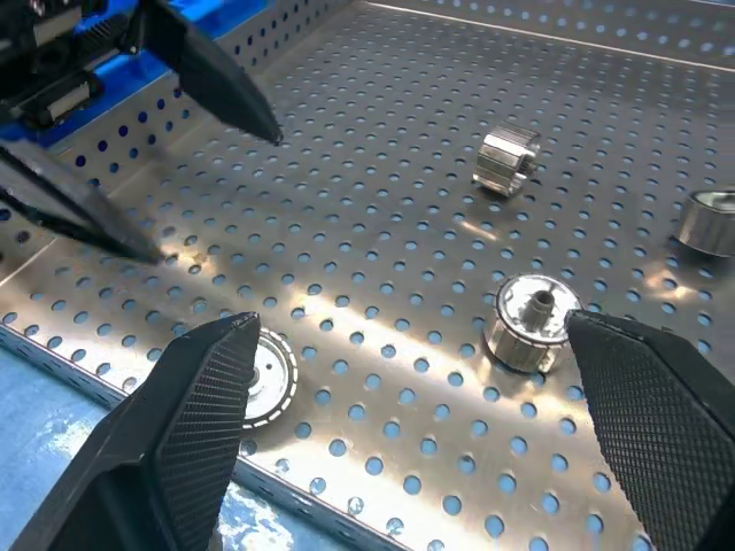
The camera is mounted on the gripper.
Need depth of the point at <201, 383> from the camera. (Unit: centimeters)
Roughly 7.2 cm.
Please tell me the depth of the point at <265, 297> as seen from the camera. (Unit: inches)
8.7 in.
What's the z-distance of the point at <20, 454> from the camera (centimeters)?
Roughly 17.6 cm from the viewpoint.
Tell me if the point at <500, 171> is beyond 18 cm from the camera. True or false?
True.
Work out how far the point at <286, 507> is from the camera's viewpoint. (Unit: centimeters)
The depth is 16.4 cm.
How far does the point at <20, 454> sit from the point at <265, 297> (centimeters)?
My estimate is 11.4 cm.
